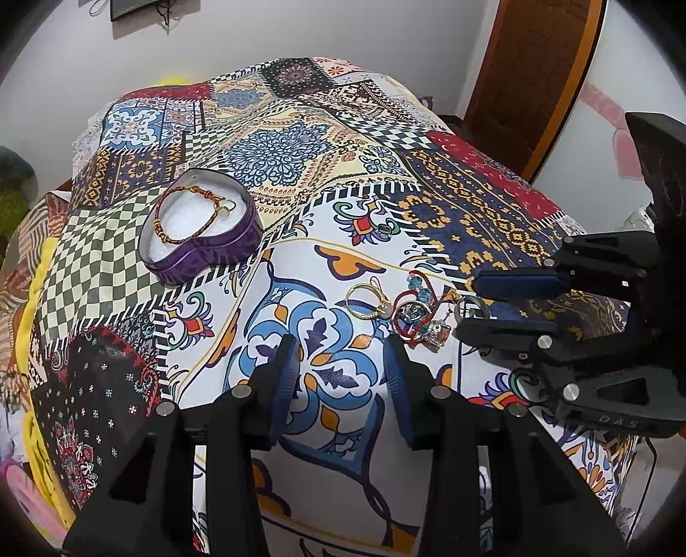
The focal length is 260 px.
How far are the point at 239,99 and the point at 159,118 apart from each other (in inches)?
8.41

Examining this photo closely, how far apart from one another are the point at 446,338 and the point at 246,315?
0.364 ft

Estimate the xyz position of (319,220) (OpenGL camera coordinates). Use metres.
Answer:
(-0.016, 0.037, -0.172)

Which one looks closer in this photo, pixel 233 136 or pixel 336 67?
pixel 233 136

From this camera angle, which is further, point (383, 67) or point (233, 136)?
point (383, 67)

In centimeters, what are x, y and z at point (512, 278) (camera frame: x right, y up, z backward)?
(9.5, -0.1, -12.6)

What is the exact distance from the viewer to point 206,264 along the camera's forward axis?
18.3 cm

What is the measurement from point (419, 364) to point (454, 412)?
0.03 metres

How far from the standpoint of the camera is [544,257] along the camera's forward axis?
0.571ft

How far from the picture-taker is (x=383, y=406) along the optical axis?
3.85 inches

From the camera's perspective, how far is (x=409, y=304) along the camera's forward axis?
0.448ft

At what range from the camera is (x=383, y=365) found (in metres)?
0.11

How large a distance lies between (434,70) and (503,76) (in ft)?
1.71

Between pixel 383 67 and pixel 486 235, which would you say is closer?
pixel 486 235

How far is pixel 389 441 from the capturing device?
0.288 feet

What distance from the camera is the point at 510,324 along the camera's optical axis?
4.16 inches

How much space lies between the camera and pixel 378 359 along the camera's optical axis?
0.12 m
